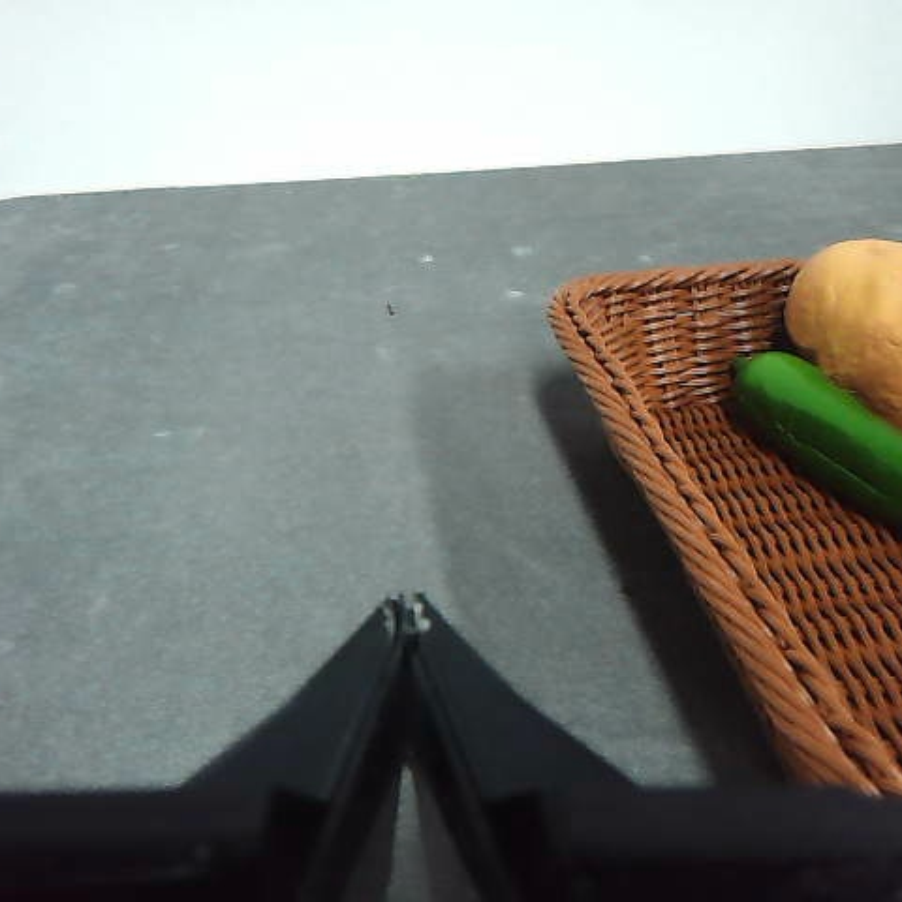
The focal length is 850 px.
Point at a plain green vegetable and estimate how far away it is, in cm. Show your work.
Position in the image: (861, 451)
Edge pixels: (840, 497), (891, 424)
Size in the image = √((891 − 840)² + (497 − 424)²) = 89 px
True size ≈ 3.1 cm
Distance = focal length × true size / size in the image = 850 × 3.1 / 89 = 29.6 cm
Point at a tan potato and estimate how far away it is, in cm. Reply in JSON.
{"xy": [899, 337], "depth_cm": 31.7}
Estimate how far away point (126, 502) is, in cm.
35.5
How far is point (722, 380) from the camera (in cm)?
38.6
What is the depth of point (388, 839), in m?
0.114
